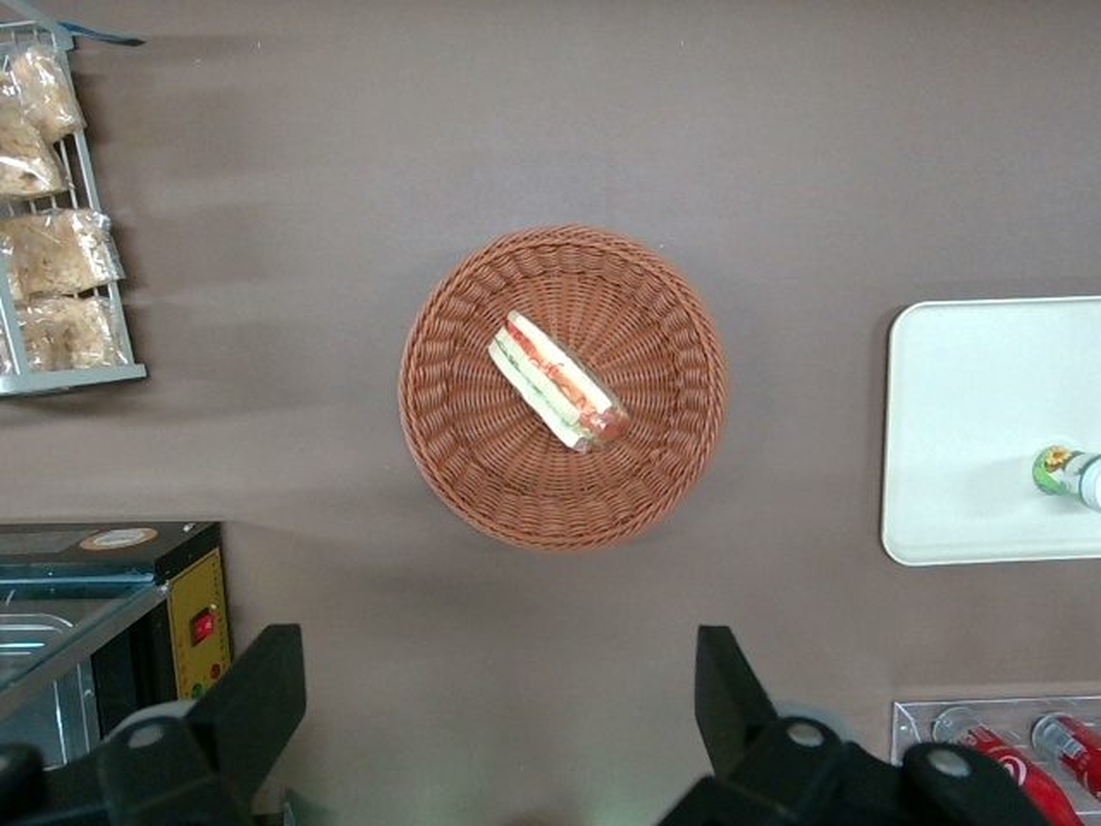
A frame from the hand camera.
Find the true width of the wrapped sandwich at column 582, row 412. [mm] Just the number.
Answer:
54
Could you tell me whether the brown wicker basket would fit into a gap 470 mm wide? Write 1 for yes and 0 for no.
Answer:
1
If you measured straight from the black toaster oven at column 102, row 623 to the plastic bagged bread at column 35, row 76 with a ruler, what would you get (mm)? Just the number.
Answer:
437
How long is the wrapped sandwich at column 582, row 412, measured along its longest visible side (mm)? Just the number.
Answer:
134
